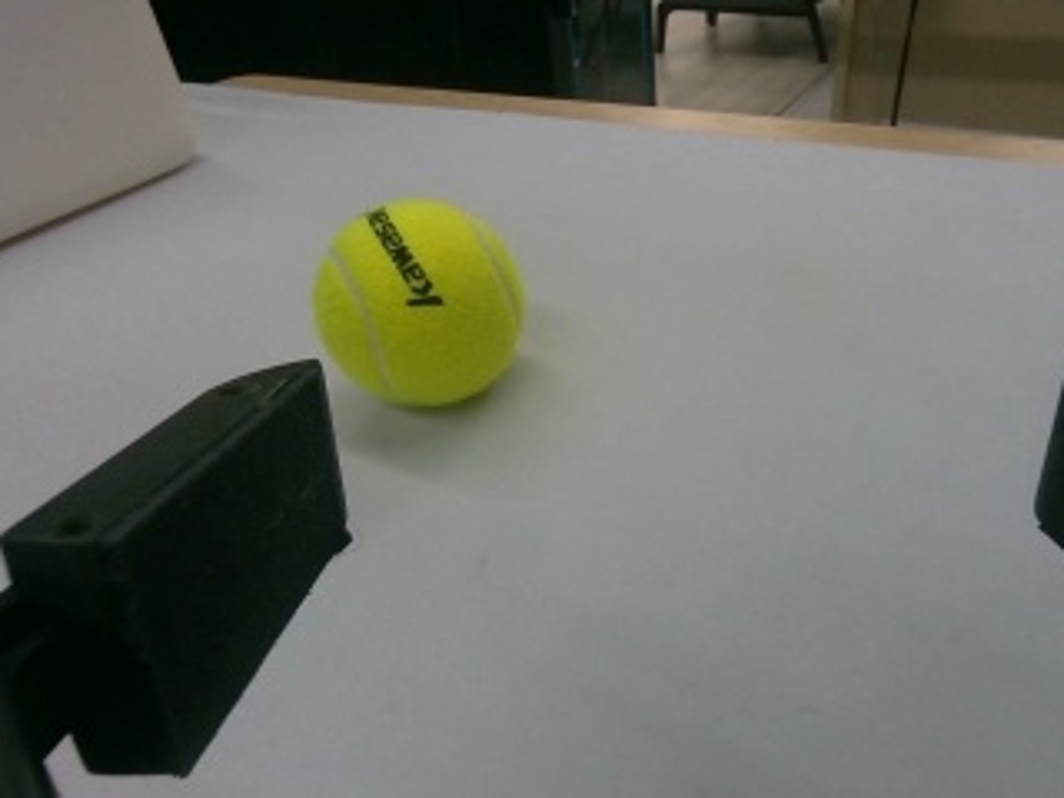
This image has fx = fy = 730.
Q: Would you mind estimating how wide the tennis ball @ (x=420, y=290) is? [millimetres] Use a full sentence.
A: Edge to edge, the tennis ball @ (x=420, y=290) spans 63mm.
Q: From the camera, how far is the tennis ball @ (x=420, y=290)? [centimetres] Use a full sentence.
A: Looking through the camera, the tennis ball @ (x=420, y=290) is about 21cm away.
